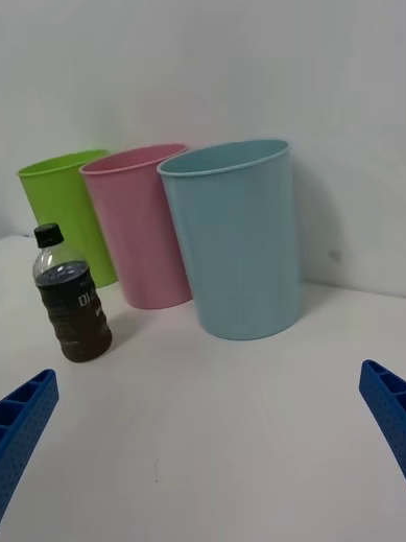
The range from the camera to point (92, 156) is 77.5 cm.
Point (233, 425) is at a depth of 40.6 cm.
The camera sees point (152, 429) at a depth of 42.2 cm.
Point (286, 225) has a depth from the camera of 48.2 cm.
